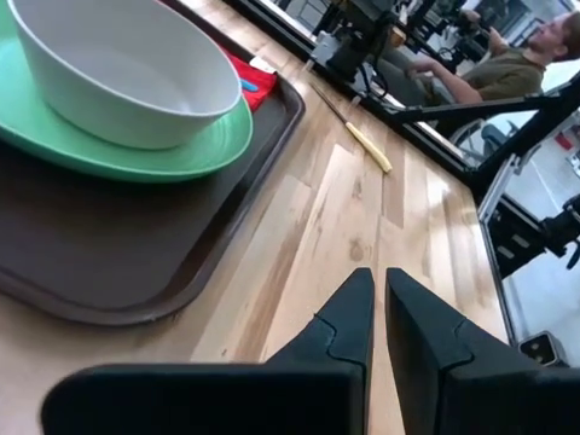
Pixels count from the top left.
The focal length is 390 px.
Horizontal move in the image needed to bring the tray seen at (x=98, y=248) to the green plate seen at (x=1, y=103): left.
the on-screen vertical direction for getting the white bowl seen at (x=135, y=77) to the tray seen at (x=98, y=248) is down
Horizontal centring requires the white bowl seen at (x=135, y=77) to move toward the right.
